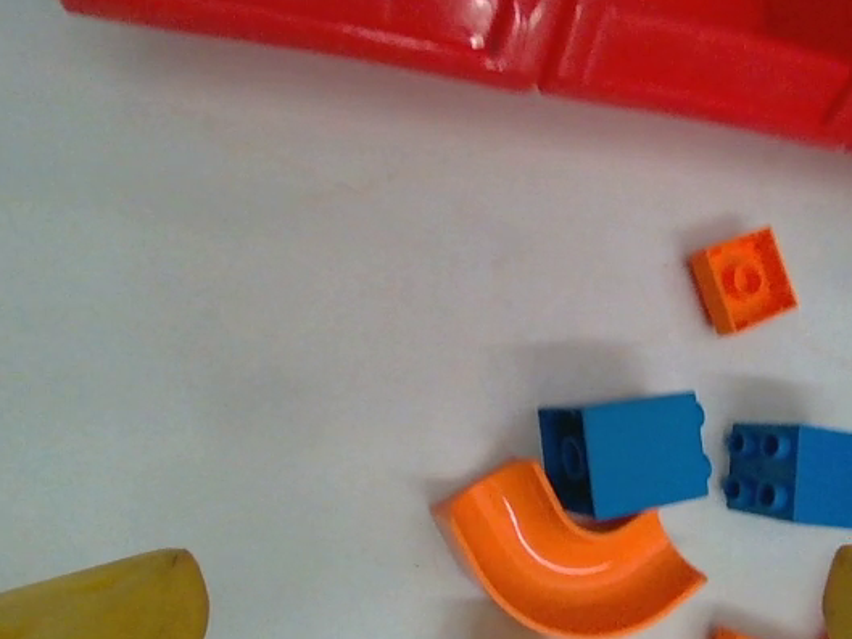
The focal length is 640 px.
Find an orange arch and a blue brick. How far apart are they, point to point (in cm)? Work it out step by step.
Orange arch: at (559, 564), depth: about 18.7 cm
Blue brick: at (624, 451), depth: about 17.7 cm
Gap in the image plane: about 3.9 cm
Depth gap = 18.7 - 17.7 = 1.0 cm
Distance = sqrt(gap in the image plane^2 + depth gap^2) = sqrt(3.9^2 + 1.0^2) = 4.0 cm
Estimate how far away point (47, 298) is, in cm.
16.0
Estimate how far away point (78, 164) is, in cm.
16.5
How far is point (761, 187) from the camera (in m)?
0.245
